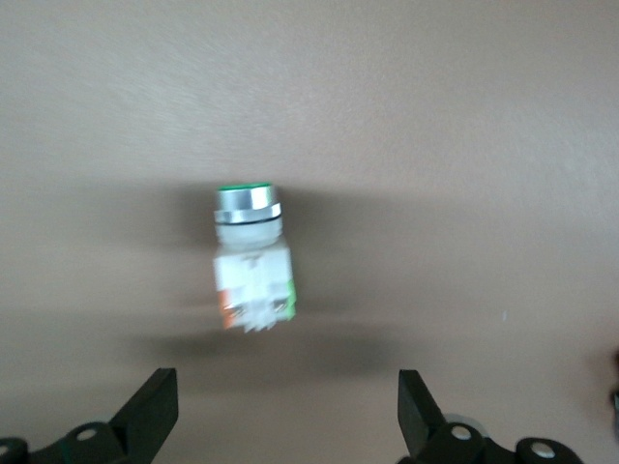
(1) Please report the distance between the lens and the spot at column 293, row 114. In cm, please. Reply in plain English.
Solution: Somewhere near 18 cm.
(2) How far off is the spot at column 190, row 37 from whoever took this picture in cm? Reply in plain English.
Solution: Around 17 cm.
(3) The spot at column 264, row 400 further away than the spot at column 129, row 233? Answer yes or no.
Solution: Yes
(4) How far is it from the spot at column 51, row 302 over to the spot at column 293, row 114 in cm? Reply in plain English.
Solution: 15 cm
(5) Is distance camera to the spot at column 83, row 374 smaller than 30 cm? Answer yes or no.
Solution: Yes
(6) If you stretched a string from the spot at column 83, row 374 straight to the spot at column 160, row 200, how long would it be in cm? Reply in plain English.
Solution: Around 10 cm, point to point.
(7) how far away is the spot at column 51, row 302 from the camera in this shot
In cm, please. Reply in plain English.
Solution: About 18 cm from the camera.
